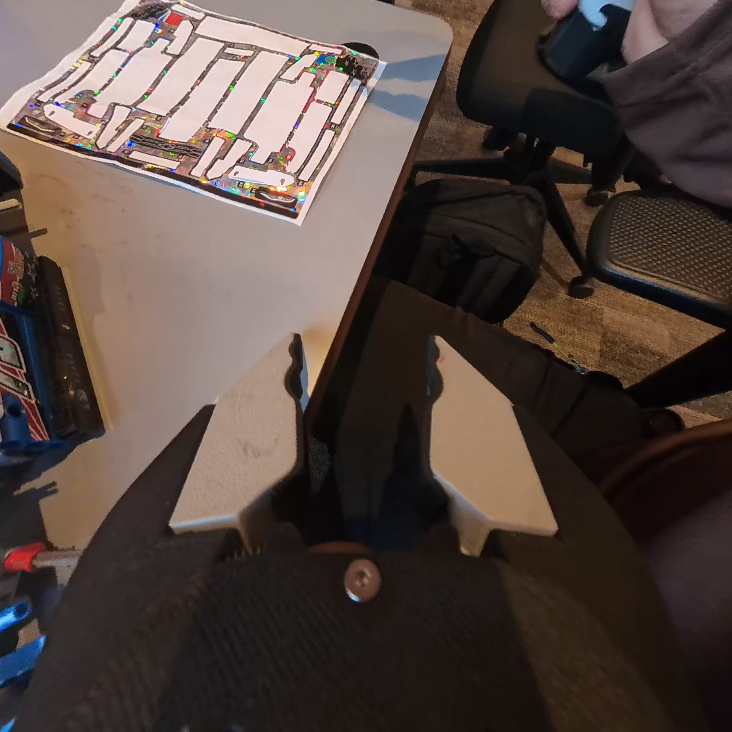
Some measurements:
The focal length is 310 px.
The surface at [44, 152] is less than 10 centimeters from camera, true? No
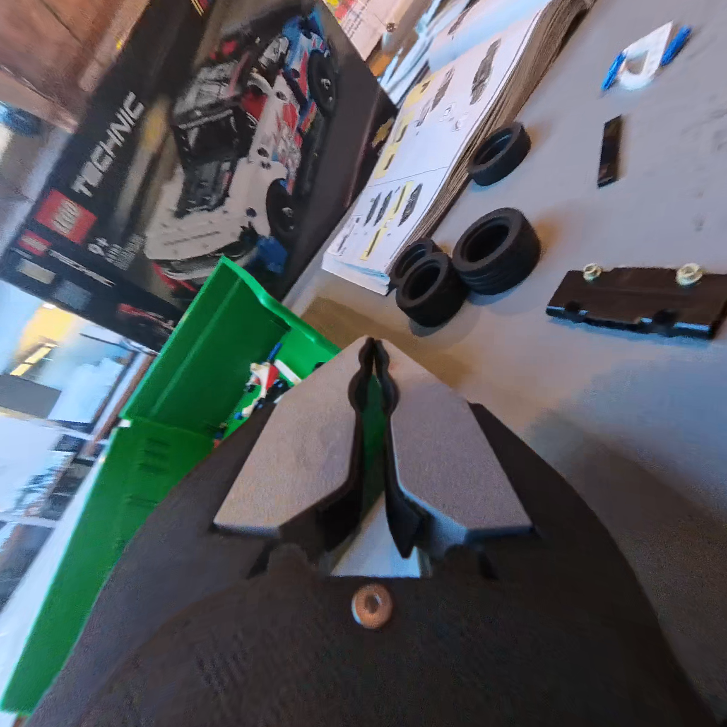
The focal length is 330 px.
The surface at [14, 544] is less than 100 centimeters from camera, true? No
